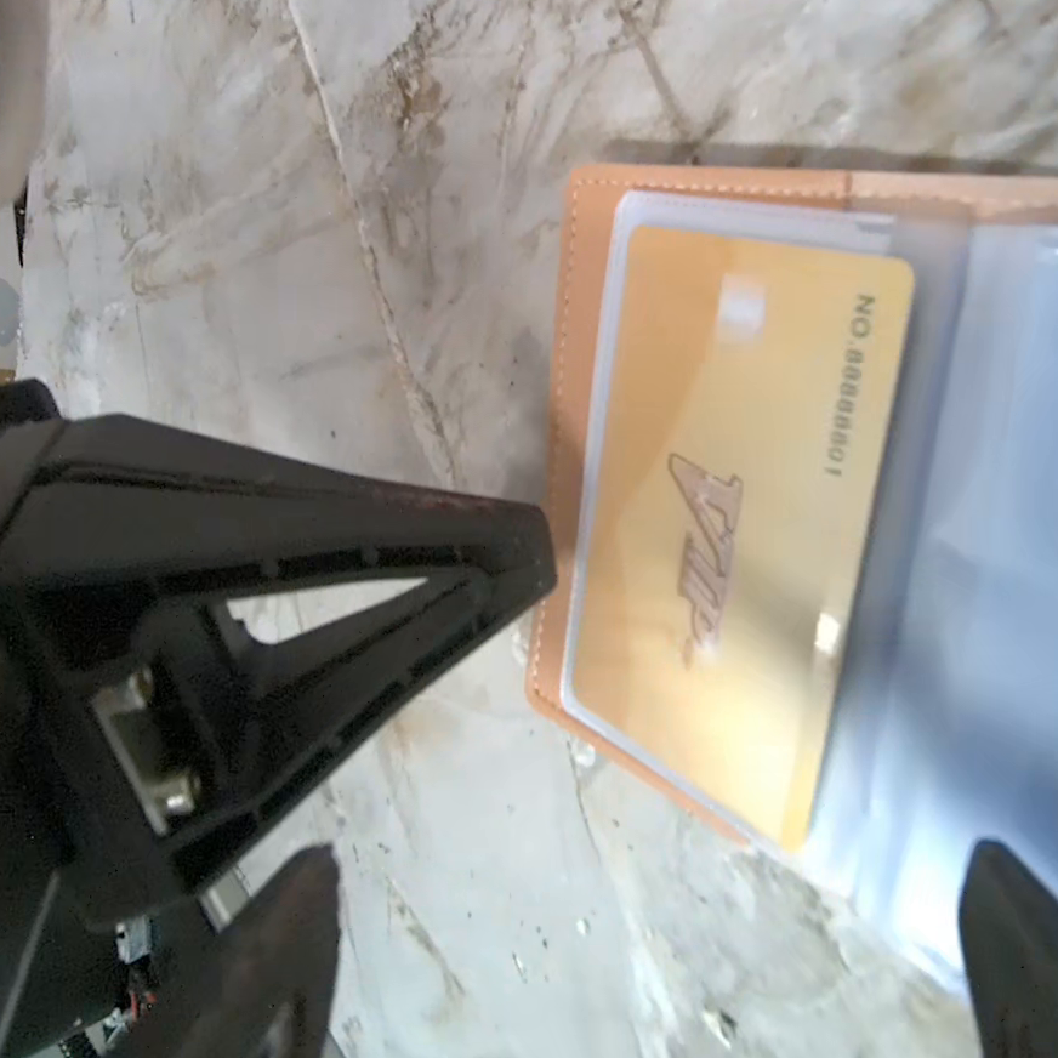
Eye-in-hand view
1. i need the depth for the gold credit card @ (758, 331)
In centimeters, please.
13.0 centimeters.
